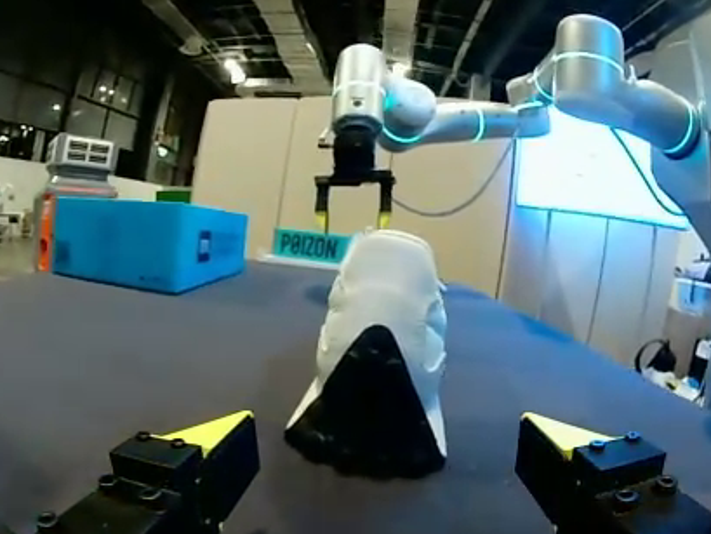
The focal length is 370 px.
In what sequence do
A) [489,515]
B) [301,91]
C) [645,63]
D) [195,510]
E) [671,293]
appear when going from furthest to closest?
1. [301,91]
2. [645,63]
3. [671,293]
4. [489,515]
5. [195,510]

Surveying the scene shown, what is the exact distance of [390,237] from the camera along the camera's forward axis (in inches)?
7.13

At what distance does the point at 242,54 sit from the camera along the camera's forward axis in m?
5.898

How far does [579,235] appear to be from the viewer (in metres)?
2.222

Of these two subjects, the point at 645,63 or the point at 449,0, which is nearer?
the point at 645,63

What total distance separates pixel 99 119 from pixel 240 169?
408.4 centimetres

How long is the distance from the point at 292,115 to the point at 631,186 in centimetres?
234.9

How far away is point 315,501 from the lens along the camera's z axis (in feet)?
0.472

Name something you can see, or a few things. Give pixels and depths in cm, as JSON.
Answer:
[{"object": "shoe", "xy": [374, 366], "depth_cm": 16.7}]

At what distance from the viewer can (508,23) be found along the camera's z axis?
3.995 metres

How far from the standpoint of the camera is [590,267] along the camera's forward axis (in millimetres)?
2237

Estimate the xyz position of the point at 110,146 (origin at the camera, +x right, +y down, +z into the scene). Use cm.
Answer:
(-222.2, -107.9, 264.1)

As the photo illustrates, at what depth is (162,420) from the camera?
0.188 m

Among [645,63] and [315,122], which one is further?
[645,63]

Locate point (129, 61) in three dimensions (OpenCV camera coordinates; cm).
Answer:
(-401.7, -355.7, 476.9)

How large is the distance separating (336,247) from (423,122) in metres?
1.354

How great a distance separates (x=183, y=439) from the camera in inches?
3.02

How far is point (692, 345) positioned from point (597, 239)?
1.181m
